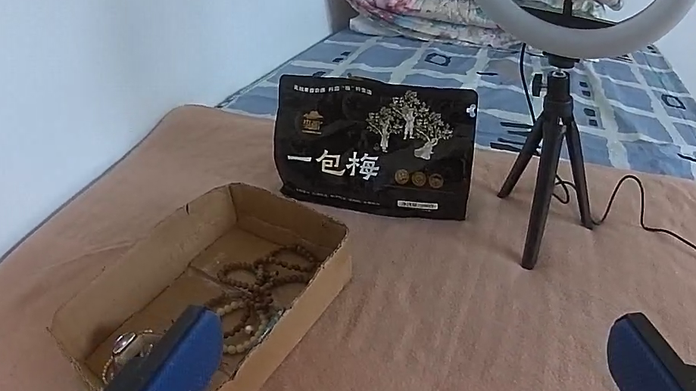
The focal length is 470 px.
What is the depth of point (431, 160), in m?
0.522
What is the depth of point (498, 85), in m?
0.973
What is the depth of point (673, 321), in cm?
40.3
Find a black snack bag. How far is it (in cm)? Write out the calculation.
Position in the image: (381, 156)
Edges: (274, 136), (473, 157)
Apparent size = √((473 - 274)² + (157 - 136)²) = 200 px
Physical size ≈ 23.5 cm
Distance = focal length · physical size / apparent size = 470 · 23.5 / 200 = 55.2 cm
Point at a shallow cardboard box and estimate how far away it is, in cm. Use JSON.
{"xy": [294, 315], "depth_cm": 34.9}
